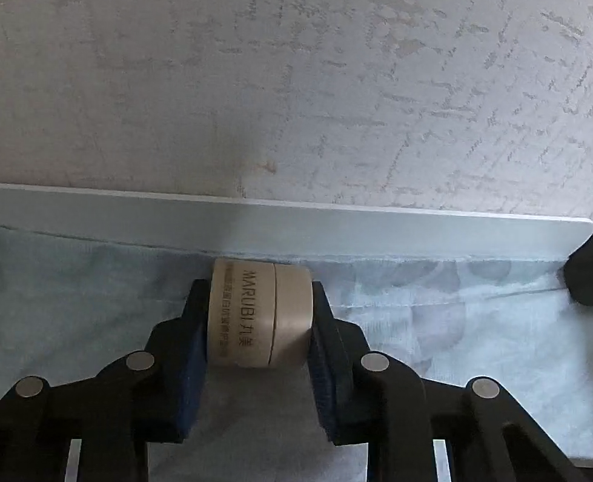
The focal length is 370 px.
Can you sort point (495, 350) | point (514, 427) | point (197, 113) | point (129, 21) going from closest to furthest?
point (514, 427) < point (129, 21) < point (197, 113) < point (495, 350)

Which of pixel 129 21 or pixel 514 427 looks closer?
pixel 514 427

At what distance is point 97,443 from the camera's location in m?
0.05

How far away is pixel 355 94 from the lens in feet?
0.38

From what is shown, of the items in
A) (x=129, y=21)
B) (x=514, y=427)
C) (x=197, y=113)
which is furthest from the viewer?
(x=197, y=113)

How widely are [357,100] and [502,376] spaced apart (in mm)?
148

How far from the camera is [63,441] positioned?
0.191 ft

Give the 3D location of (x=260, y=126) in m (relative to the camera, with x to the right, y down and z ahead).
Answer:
(-0.012, -0.040, 0.125)

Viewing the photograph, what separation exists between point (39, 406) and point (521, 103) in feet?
0.56

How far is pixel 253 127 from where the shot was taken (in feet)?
0.41

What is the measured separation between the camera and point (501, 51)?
97 millimetres

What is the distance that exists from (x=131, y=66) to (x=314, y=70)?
5.8 cm

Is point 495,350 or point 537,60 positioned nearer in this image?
point 537,60

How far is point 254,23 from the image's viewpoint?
0.09 m

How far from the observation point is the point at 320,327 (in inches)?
3.91

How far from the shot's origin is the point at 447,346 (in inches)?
6.26

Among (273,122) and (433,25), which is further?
(273,122)

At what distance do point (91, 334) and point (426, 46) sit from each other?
173 millimetres

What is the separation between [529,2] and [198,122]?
120mm

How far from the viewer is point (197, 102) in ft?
0.38

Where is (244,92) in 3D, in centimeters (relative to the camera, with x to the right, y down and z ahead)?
(-1.6, -4.8, 11.2)

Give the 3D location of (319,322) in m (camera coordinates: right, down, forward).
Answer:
(0.007, 0.023, 0.102)

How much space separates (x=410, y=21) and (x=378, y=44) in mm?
13
